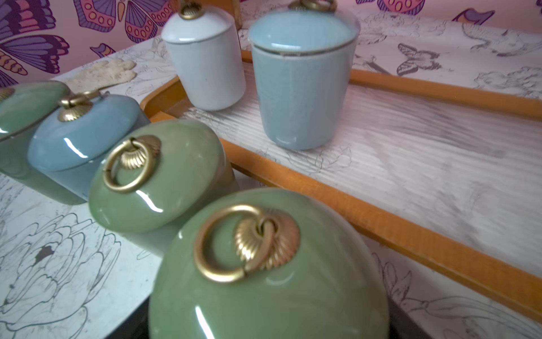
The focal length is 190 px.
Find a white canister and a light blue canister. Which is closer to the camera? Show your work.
White canister: at (200, 38), depth ~ 17.4 cm
Light blue canister: at (302, 39), depth ~ 11.9 cm
Compare the depths: 11.9 < 17.4
Closer to the camera: light blue canister
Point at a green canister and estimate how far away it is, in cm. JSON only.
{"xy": [166, 172], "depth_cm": 9.5}
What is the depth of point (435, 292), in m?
0.12
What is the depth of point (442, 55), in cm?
27.7
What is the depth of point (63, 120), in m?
0.13
